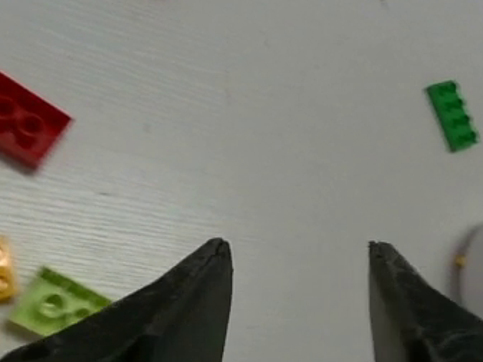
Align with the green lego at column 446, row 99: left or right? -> right
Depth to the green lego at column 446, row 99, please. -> 50.7 centimeters
